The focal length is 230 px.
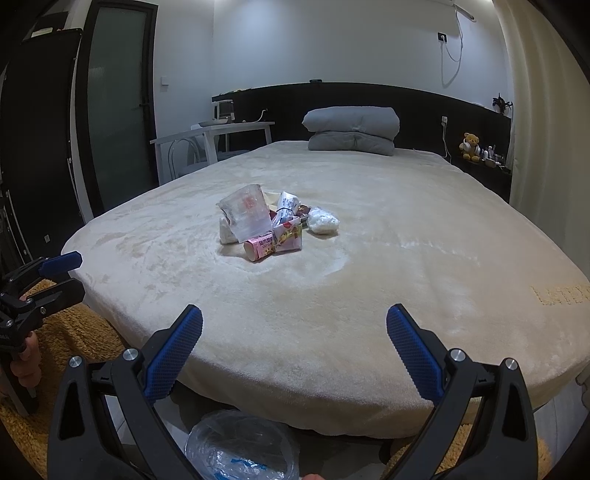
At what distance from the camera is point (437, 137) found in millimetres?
1532

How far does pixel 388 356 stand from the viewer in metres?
0.201

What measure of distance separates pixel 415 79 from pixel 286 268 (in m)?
2.139

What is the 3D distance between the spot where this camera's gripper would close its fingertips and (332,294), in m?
0.150

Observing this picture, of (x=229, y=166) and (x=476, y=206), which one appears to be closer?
(x=476, y=206)

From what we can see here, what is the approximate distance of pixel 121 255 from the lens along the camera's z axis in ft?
1.180

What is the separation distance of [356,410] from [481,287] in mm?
243

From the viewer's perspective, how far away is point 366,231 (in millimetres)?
396

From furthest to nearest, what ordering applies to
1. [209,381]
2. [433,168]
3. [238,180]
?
[433,168] → [238,180] → [209,381]

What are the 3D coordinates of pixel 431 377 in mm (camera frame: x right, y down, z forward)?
(51, 48, 60)

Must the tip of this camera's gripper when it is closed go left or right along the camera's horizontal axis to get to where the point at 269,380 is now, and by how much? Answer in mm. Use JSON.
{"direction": "left", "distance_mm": 25}

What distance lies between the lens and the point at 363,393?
186 mm

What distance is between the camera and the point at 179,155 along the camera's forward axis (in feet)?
5.226

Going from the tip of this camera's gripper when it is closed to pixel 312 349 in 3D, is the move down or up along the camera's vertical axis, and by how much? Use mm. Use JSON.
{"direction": "down", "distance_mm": 74}

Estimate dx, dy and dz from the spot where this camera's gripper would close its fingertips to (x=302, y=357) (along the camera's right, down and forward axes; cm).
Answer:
(1.0, 8.2, 8.8)

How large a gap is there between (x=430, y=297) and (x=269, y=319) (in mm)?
206

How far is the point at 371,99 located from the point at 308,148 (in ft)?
2.566

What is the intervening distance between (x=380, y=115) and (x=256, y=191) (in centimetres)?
143.5

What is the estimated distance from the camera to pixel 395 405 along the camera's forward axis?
173mm

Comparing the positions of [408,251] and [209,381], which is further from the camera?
[408,251]

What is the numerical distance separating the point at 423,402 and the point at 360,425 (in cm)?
8.5

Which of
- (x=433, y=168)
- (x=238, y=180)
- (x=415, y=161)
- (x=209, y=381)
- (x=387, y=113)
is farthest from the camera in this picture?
(x=387, y=113)

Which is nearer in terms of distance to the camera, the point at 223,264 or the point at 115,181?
the point at 223,264

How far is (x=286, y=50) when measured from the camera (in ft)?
5.155

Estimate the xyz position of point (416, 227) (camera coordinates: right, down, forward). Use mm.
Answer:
(251, -35, 405)

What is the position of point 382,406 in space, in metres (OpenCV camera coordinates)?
(0.095, 0.168, 0.178)

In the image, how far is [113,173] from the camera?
1158 mm
